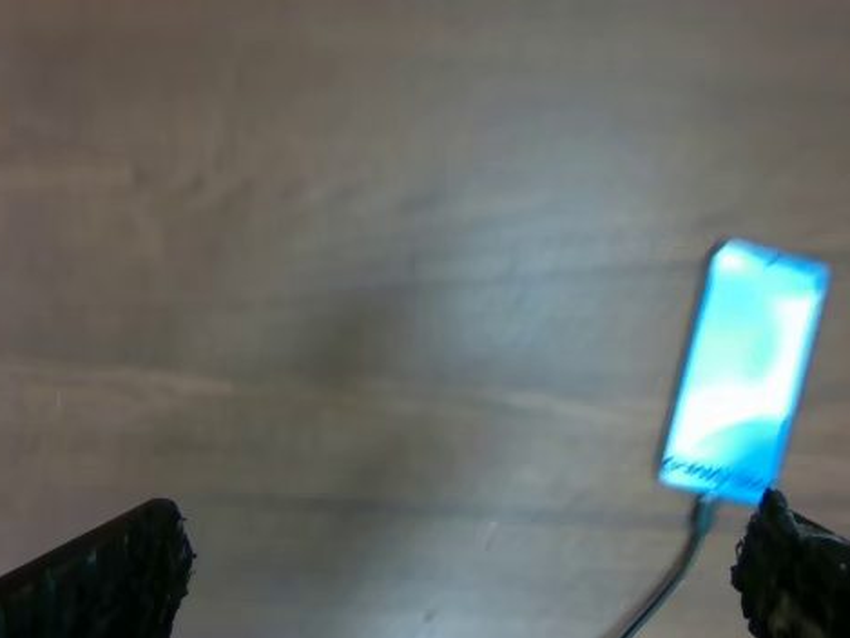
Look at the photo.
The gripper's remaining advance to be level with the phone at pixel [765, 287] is 277 mm.
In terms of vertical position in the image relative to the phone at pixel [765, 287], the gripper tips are further down.
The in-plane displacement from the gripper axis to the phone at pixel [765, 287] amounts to 185 mm right and 69 mm down.
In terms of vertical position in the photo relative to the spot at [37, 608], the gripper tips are further up.
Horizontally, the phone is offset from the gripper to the right.
